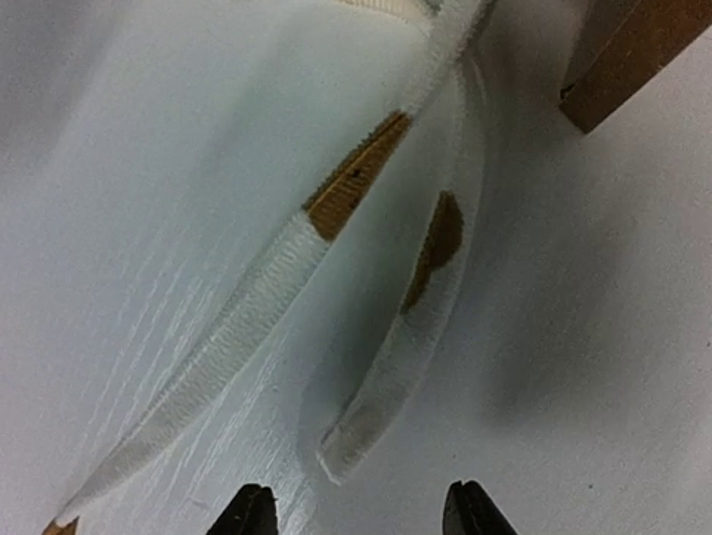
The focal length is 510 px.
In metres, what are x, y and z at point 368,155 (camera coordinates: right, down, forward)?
(0.003, -0.024, 0.107)

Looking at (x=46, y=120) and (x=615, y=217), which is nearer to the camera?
(x=615, y=217)

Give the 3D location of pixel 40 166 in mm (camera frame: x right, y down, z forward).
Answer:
(-92, -29, 126)

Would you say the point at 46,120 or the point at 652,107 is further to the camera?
the point at 46,120

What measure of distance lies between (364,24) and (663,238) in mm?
87

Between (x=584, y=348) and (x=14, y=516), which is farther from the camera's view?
(x=14, y=516)

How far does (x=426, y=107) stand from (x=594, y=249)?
50 mm

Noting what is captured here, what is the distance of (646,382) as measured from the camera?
0.103 m

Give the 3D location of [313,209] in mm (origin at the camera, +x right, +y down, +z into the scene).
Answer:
(-9, -13, 110)

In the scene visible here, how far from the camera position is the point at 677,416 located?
0.101 m

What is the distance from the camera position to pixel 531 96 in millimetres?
107

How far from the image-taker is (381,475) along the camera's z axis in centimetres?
11.1

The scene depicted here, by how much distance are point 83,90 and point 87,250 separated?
0.151 feet

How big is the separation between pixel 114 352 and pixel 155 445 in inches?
1.04

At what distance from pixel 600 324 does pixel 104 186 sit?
128 mm

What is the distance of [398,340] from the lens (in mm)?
109

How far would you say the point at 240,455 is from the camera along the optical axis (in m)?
0.116

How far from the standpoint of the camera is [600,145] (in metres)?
0.105

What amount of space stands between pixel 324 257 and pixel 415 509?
0.063 m

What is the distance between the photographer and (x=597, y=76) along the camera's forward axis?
3.20 inches

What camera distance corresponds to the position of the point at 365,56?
11.3cm
